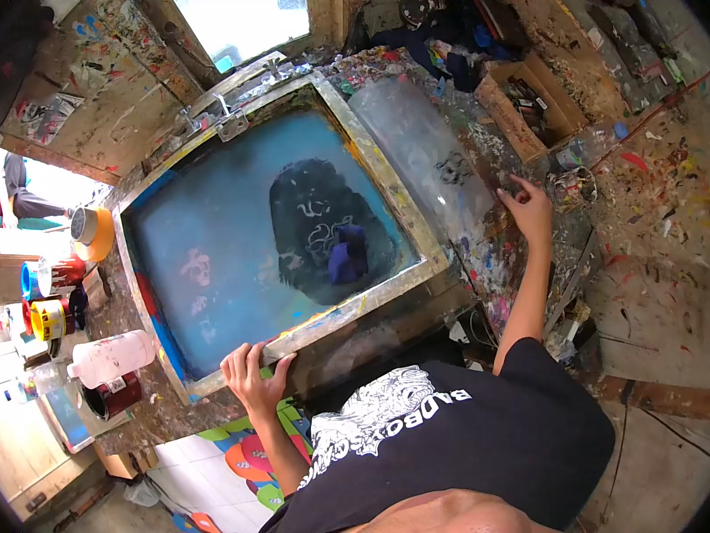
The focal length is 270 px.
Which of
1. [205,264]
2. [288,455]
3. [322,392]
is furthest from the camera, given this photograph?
[322,392]

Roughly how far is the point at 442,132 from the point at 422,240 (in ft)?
0.847

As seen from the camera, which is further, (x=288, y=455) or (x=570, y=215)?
(x=570, y=215)

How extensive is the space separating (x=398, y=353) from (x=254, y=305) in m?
0.278

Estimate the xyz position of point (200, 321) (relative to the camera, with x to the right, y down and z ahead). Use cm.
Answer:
(-29.0, 10.3, 44.5)

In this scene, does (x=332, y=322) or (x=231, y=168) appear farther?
(x=231, y=168)

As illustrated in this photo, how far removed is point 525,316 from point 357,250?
299 millimetres

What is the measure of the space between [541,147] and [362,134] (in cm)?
35.3

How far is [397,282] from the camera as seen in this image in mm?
416

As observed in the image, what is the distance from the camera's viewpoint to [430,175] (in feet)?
1.624

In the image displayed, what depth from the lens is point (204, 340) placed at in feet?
1.441

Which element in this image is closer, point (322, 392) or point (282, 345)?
point (282, 345)

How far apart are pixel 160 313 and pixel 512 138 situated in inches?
31.94

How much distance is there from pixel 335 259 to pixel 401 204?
136 mm

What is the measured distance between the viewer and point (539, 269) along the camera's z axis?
1.244 ft

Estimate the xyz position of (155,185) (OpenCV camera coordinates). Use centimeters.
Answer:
(-41.3, -16.6, 43.5)

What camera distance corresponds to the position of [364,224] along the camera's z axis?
458 millimetres

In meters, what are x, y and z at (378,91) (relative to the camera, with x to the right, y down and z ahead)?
(0.049, -0.368, 0.489)

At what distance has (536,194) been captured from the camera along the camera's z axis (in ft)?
1.294

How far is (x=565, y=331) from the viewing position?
1.879 feet

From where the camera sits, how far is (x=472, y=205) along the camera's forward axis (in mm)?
498

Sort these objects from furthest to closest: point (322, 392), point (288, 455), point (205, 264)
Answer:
point (322, 392), point (205, 264), point (288, 455)

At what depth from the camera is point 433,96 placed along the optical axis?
1.603 feet
